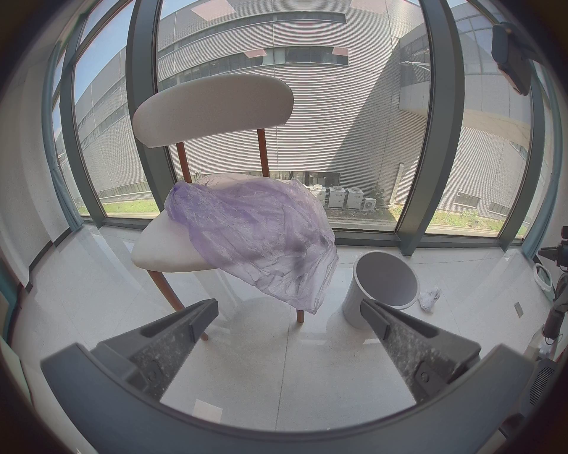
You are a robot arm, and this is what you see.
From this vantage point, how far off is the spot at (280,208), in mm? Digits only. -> 296
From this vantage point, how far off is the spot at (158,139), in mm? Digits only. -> 341
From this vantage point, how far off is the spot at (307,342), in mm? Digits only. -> 469
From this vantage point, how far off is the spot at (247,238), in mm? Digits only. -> 241
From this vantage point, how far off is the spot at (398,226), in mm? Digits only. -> 821
